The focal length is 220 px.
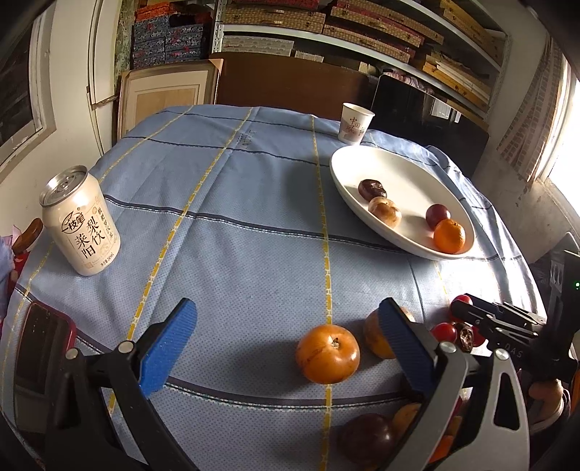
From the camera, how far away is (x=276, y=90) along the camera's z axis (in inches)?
40.99

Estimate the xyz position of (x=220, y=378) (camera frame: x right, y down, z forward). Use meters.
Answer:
(-0.047, 0.099, 0.131)

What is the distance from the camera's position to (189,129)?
14.95 inches

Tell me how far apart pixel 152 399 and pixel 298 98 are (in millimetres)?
1332

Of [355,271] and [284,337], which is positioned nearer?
[284,337]

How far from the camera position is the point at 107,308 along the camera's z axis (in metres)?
0.141

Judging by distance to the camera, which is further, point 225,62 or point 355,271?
point 225,62

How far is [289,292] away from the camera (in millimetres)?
189

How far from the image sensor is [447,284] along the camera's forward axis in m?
0.226

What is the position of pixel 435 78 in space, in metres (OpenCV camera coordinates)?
(0.906, -0.980, 0.853)

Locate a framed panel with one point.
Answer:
(167, 97)

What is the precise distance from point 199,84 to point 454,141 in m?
1.601

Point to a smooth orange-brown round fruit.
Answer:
[328,358]

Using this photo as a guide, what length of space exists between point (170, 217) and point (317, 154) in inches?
10.74

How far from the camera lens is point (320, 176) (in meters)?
0.326

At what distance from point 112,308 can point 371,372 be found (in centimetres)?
22.4

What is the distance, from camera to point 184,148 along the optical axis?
323mm

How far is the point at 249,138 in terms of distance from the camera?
0.380 meters

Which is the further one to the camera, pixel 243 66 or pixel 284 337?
pixel 243 66
